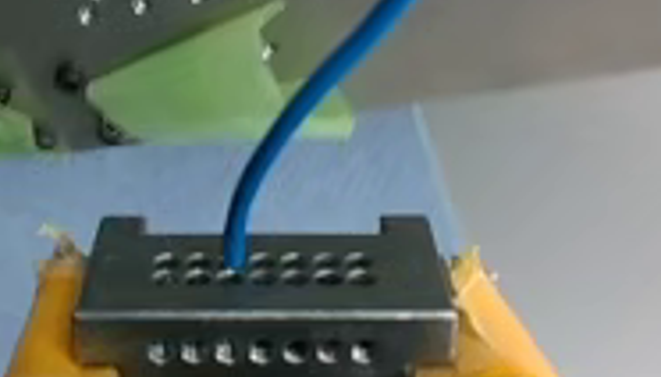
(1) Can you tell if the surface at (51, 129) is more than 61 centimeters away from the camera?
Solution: no
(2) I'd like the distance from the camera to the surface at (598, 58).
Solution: 34 centimeters
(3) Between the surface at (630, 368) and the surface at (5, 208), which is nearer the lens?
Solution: the surface at (5, 208)
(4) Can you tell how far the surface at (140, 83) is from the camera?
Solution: 36 centimeters
